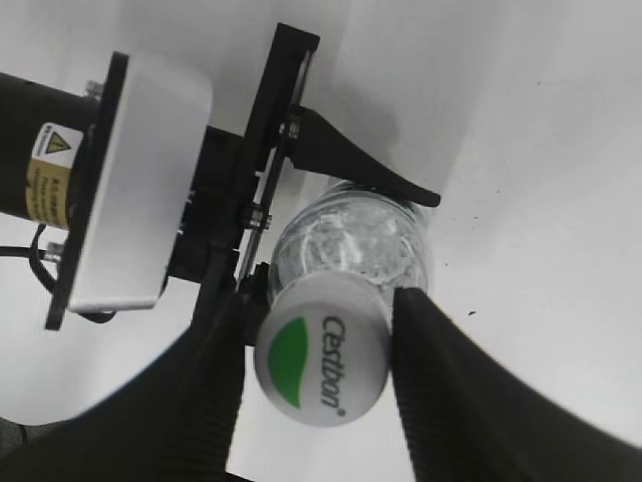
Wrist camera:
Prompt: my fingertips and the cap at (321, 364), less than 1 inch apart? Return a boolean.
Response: true

